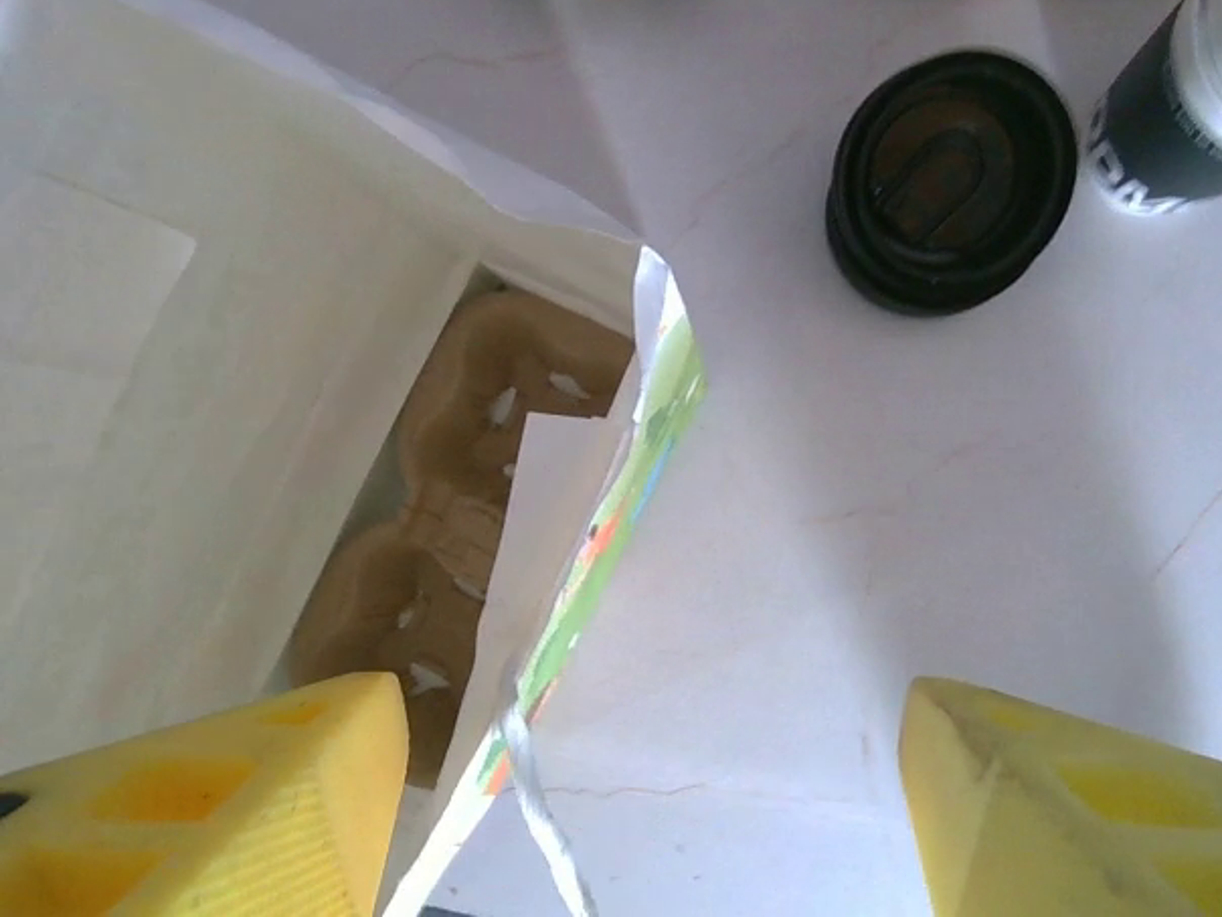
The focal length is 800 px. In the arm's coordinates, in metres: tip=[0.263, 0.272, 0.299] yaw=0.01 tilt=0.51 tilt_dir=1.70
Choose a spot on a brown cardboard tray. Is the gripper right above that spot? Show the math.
Brown cardboard tray: pixel (435, 533)
Spot straight below the gripper: (691, 528)
Error right in the image ≈ -0.112 m
Error up in the image ≈ -0.001 m
Image right, in the arm's axes = (cos(yaw), sin(yaw)) = (cos(0.01), sin(0.01)) = (1.000, 0.010)
Image up, in the arm's axes = (-sin(yaw), cos(yaw)) = (-0.010, 1.000)
Move = error right * image right + error up * image up = -0.112 * (1.000, 0.010) + (-0.001) * (-0.010, 1.000) = (-0.112, -0.002) m
New position = tip + move = (0.263, 0.272) + (-0.112, -0.002) = (0.151, 0.270) m
Length of the move = sqrt((-0.112)^2 + (-0.002)^2) = 0.112 m
Lined up (within 0.02 m)? 0.112 >= 0.02, so no
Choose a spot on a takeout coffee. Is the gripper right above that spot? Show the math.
Takeout coffee: pixel (951, 179)
Spot straight below the gripper: (691, 528)
Error right in the image ≈ 0.105 m
Error up in the image ≈ 0.145 m
Image right, in the arm's axes = (cos(yaw), sin(yaw)) = (cos(0.01), sin(0.01)) = (1.000, 0.010)
Image up, in the arm's axes = (-sin(yaw), cos(yaw)) = (-0.010, 1.000)
Move = error right * image right + error up * image up = 0.105 * (1.000, 0.010) + 0.145 * (-0.010, 1.000) = (0.104, 0.146) m
New position = tip + move = (0.263, 0.272) + (0.104, 0.146) = (0.367, 0.418) m
Length of the move = sqrt(0.104^2 + 0.146^2) = 0.179 m
Lined up (within 0.02 m)? 0.179 >= 0.02, so no
